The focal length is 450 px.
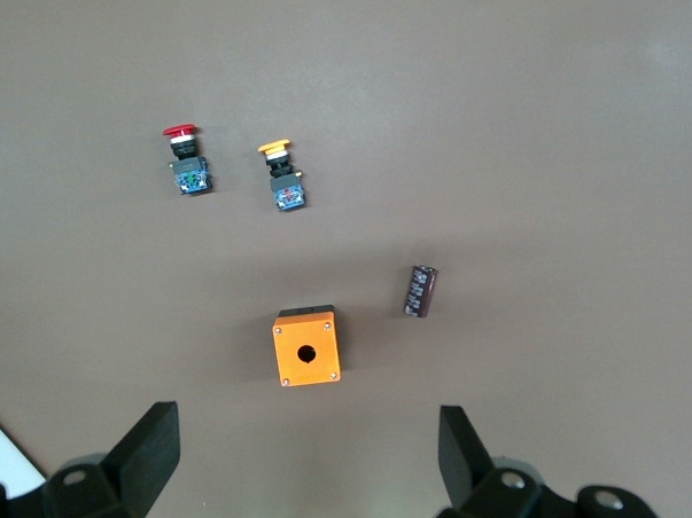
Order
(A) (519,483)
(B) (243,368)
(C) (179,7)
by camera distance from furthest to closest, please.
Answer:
(B) (243,368) > (C) (179,7) > (A) (519,483)

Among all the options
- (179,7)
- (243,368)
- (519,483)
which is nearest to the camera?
(519,483)

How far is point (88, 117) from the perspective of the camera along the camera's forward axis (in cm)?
53.0

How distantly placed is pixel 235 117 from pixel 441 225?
0.935 ft

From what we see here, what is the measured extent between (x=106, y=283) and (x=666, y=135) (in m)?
0.728

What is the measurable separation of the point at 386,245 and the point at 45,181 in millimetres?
433

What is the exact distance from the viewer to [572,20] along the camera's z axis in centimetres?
51.5

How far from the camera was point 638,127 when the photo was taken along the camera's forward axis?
0.540 metres

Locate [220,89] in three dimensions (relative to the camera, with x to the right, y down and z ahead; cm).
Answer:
(-15.0, -20.2, 52.6)

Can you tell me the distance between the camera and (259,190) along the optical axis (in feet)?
1.803

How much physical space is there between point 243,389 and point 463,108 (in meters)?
0.459

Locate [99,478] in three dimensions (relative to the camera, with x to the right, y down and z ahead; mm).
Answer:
(-60, 53, 106)

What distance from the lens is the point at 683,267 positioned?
1.884ft

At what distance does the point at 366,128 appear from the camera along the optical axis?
0.537 m

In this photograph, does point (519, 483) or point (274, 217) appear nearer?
point (519, 483)

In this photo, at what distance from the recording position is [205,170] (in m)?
0.535

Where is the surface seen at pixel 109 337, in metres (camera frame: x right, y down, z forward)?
(-0.314, 0.104, 0.584)

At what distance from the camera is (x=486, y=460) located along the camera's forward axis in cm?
11.7

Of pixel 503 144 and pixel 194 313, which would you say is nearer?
pixel 503 144

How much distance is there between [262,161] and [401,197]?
0.581 ft

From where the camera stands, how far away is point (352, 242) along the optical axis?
56.3cm

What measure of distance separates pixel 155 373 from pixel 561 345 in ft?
1.791

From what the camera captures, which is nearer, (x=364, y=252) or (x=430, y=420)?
(x=364, y=252)
